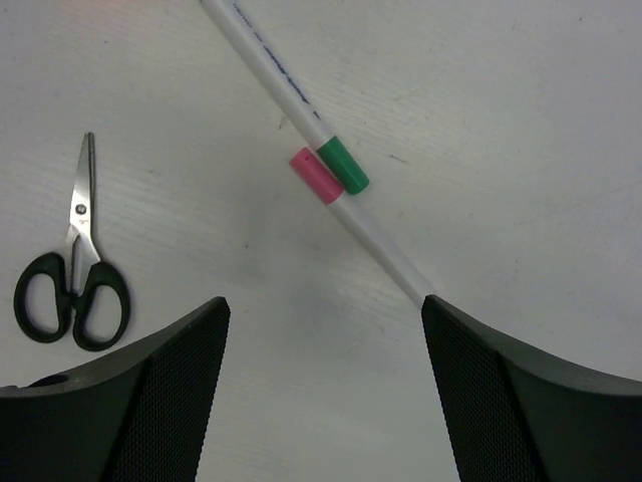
1. How far across, left or right, is the scissors at 90,273 from the jaws, in cm?
left: 12.6
2. how far the pink cap at 304,163 from gripper fingers
(in cm)
7.9
3. What's the forward offset of the scissors at 90,273 from the fingertips along the tool axis, in cm?
4.1
